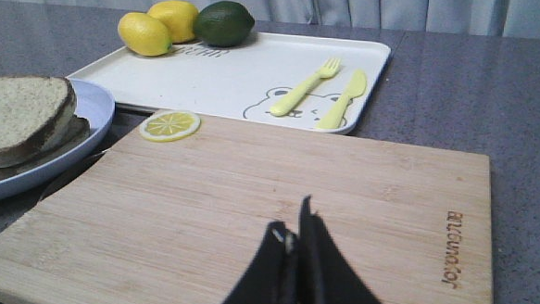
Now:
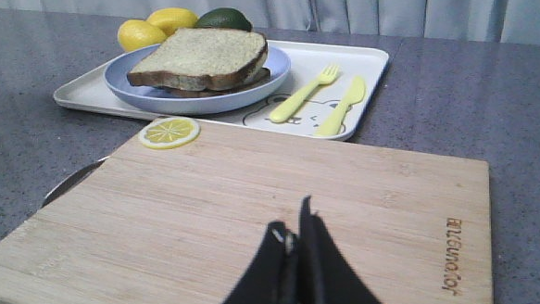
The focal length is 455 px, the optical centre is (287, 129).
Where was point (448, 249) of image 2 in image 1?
[449, 243]
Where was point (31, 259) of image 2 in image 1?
[31, 250]
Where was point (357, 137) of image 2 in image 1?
[358, 131]
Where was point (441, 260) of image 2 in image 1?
[441, 254]
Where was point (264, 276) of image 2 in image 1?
on the gripper
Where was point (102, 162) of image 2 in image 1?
[102, 155]
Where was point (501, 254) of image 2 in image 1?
[501, 248]
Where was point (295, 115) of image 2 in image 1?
[296, 108]
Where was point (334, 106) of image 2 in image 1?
[335, 99]
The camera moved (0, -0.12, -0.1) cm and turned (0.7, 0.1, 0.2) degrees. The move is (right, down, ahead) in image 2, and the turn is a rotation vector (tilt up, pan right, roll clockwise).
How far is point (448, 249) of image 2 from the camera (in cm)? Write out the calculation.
Same point in image 1: (449, 243)
Lens distortion: small
Corrected for the turn = (449, 243) rotated by (-0.7, -0.1, -0.2) degrees = (449, 248)
Disparity in x = 449 − 448 = 1 px, too small to triangulate
Depth ≈ 30.0 cm
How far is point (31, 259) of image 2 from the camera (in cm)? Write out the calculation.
Same point in image 1: (31, 250)
Lens distortion: small
Corrected for the turn = (31, 250) rotated by (-0.7, -0.1, -0.2) degrees = (30, 257)
Disparity in y = 257 − 259 = -2 px, too small to triangulate
Depth ≈ 31.1 cm
